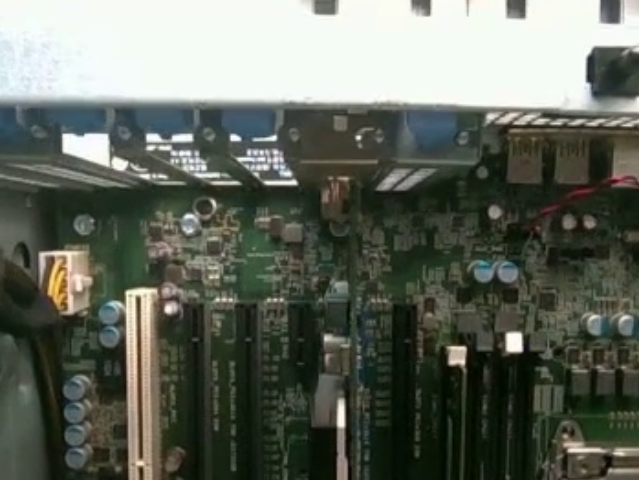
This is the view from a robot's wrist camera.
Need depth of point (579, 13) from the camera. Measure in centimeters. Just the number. 30.4
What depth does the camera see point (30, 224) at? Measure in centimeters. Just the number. 27.8
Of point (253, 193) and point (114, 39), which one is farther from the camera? point (253, 193)
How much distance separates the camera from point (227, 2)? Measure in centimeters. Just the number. 30.3
